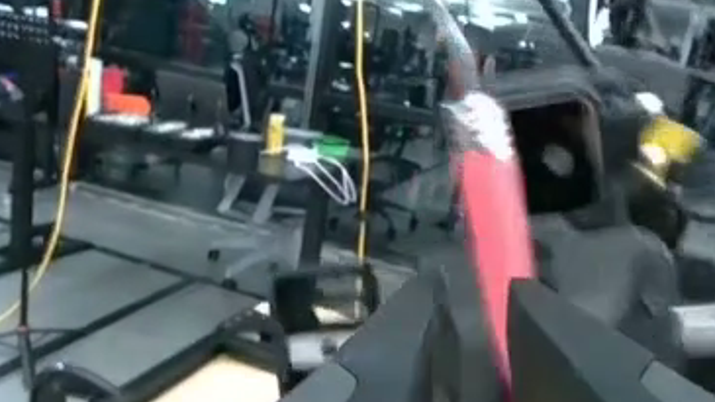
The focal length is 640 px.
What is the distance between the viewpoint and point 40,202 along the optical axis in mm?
3166

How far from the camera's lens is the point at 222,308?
2762mm

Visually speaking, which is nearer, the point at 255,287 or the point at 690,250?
the point at 690,250

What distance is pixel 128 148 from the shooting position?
215.2cm

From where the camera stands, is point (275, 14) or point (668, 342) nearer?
point (668, 342)

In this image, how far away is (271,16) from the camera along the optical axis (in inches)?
149.28

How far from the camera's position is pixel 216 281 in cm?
304.6

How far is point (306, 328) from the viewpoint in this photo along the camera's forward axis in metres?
0.218

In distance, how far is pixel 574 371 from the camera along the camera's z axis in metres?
0.071

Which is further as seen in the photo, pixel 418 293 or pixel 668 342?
pixel 668 342

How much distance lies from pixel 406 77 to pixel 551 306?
12.012 ft

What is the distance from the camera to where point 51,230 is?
9.963 ft

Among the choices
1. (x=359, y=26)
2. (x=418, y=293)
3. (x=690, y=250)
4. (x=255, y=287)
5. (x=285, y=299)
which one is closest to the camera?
(x=418, y=293)

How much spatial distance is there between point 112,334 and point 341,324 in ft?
8.051

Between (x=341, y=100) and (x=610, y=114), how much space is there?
3569 mm

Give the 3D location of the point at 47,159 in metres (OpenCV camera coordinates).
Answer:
(-1.294, -0.174, 2.762)

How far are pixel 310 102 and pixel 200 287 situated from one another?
1277 mm

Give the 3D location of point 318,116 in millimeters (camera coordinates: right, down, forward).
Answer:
(-219, -489, 3709)

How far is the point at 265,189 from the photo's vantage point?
2996mm

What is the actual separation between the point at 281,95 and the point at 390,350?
12.683ft

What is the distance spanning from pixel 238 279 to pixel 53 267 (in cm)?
80.5

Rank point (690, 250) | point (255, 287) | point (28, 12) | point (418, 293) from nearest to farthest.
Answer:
1. point (418, 293)
2. point (690, 250)
3. point (28, 12)
4. point (255, 287)

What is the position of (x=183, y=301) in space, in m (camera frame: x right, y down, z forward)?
(-0.745, 0.431, 2.808)
